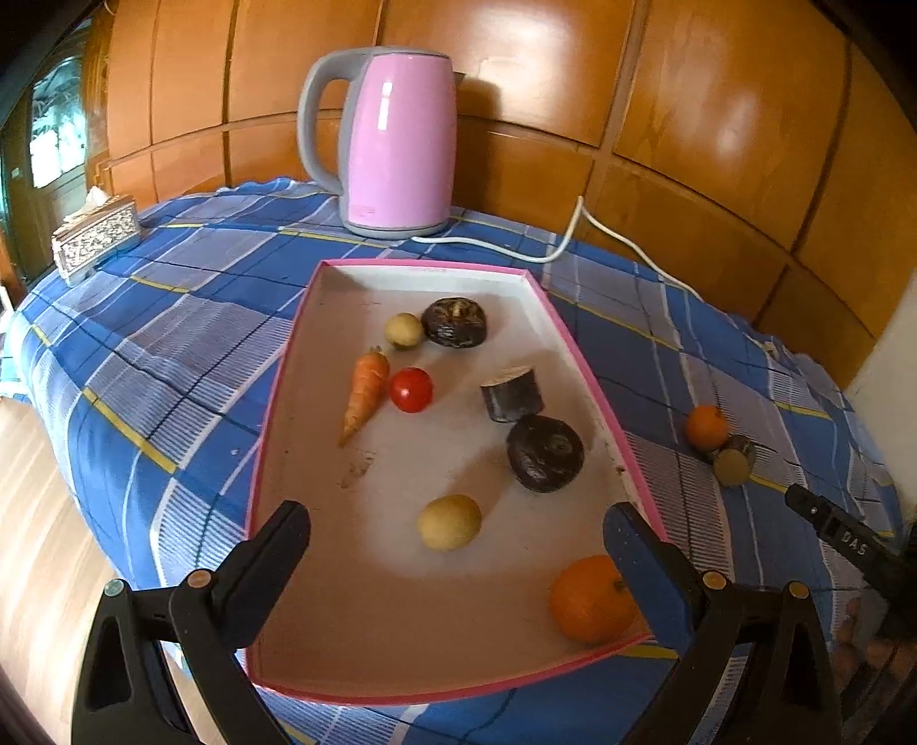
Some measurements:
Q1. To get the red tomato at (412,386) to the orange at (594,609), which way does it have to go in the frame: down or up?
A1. down

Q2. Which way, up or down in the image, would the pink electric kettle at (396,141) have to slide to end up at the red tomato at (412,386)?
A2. down

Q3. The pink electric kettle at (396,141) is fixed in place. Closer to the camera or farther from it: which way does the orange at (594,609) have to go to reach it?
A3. farther

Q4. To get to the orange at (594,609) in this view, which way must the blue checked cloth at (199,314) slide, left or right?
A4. right

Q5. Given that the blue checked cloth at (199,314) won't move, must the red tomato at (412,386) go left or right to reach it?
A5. left

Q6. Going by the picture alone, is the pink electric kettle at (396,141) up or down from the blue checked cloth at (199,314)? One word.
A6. up

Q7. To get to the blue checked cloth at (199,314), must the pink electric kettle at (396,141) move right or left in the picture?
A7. left

